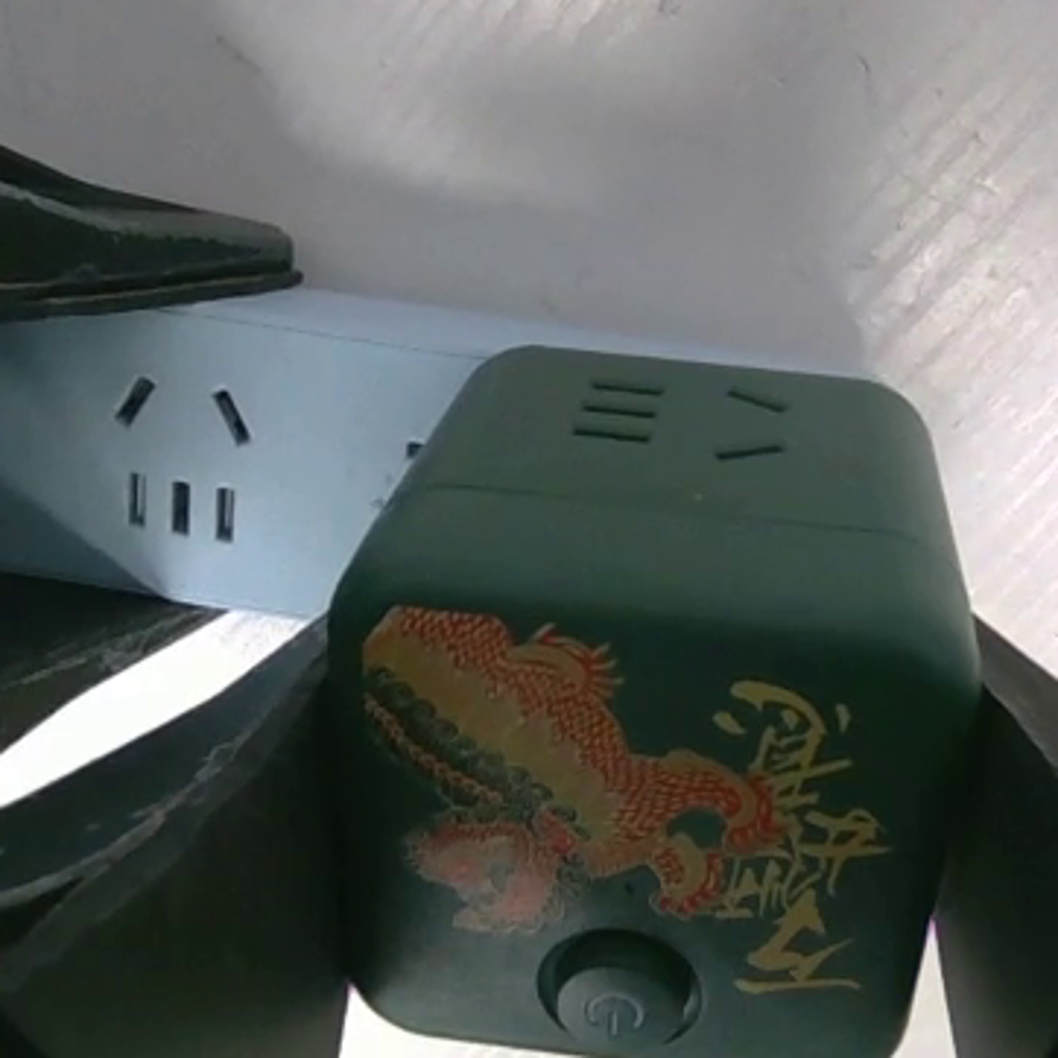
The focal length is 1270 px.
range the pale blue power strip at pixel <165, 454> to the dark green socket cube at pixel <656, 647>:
9.9 cm
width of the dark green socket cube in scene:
5.3 cm
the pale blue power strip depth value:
17.2 cm
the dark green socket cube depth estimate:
10.2 cm
